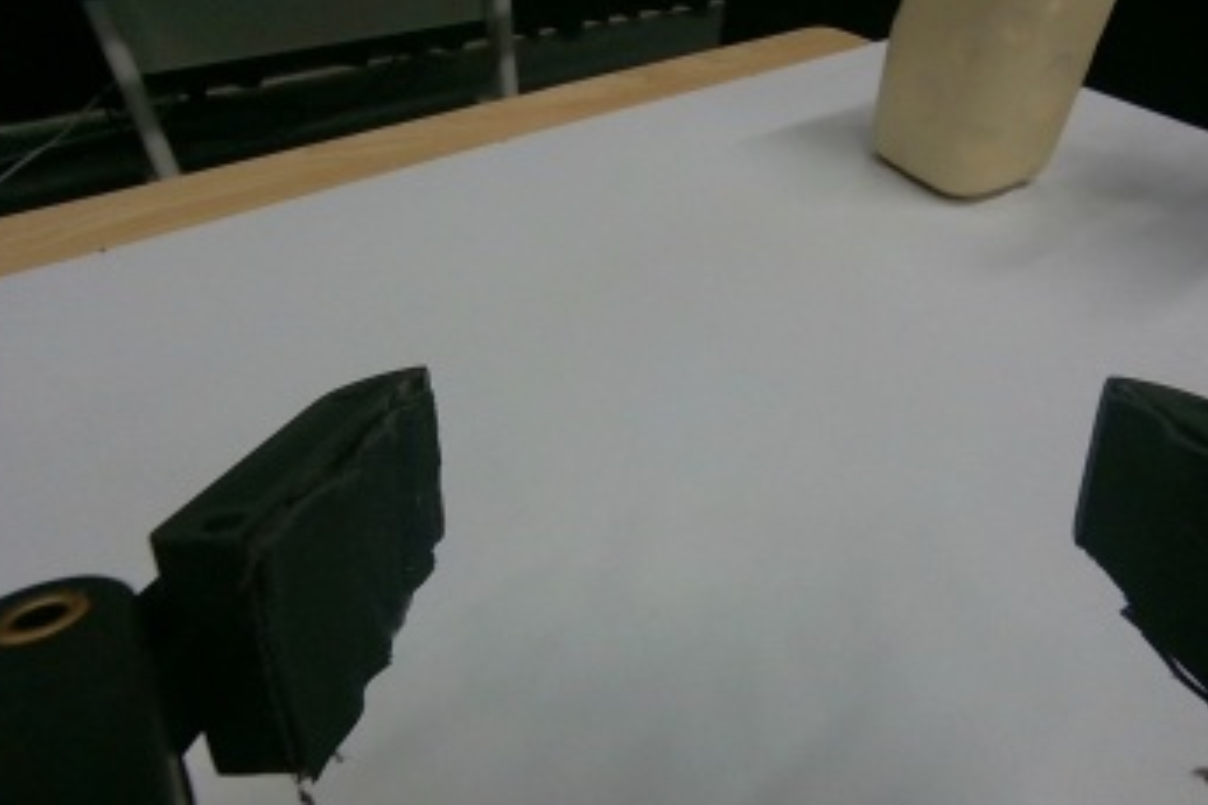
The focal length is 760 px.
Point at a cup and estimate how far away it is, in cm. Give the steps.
Position in the image: (992, 75)
Endpoints: (887, 45), (1077, 93)
Span in pixels = sqrt((1077 - 887)^2 + (93 - 45)^2) = 196 px
Actual span: about 10.1 cm
Depth = focal length * actual span / span in pixels = 760 * 10.1 / 196 = 39.2 cm
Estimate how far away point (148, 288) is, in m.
0.308
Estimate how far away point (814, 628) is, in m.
0.215
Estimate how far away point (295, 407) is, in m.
0.264
